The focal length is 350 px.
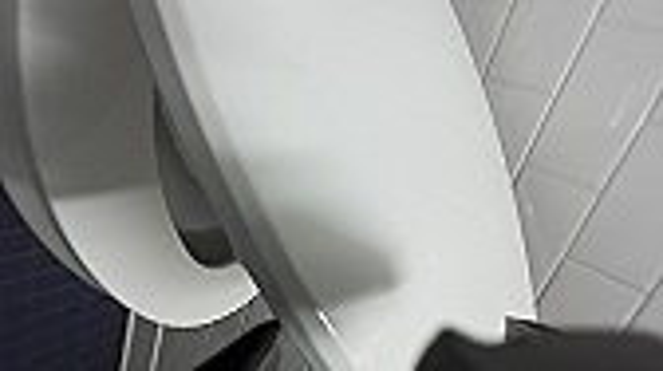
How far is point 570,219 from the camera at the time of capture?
36.5cm

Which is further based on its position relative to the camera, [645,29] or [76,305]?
[76,305]

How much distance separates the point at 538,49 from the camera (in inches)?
14.38

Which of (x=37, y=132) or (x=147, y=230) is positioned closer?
(x=37, y=132)

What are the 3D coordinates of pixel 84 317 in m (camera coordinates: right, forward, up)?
(-0.544, 0.790, -0.277)

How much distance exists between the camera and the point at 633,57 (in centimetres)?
32.0

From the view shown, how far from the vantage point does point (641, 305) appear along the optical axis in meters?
0.332

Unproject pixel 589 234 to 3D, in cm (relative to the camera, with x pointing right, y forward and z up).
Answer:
(26.9, 35.8, -4.1)

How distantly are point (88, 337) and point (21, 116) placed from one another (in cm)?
81.0

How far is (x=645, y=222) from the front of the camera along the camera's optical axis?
32.7cm

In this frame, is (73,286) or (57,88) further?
(73,286)

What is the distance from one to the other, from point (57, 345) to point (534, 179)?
0.959 metres

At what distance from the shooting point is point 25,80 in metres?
0.198

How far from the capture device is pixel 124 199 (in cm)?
25.2

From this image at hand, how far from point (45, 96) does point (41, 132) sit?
0.022 meters

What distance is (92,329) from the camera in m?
0.820

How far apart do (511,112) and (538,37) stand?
79 mm
